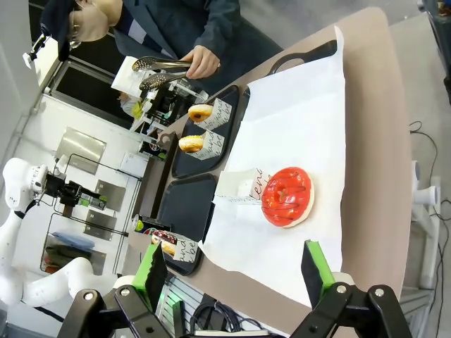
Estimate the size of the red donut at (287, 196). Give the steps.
Physical size ≈ 9.0 cm
Edges: (287, 167), (287, 227)
Apparent size = 227 - 167 = 60 px
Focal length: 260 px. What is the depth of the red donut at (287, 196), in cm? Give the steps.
Depth = focal length × physical size / apparent size = 260 × 9.0 / 60 = 39.0 cm
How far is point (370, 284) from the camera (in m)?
0.25
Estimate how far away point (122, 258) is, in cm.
413.9
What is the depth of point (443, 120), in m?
0.95
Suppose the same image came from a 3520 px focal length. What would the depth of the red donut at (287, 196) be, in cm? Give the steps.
Depth = focal length × physical size / apparent size = 3520 × 9.0 / 60 = 528.0 cm
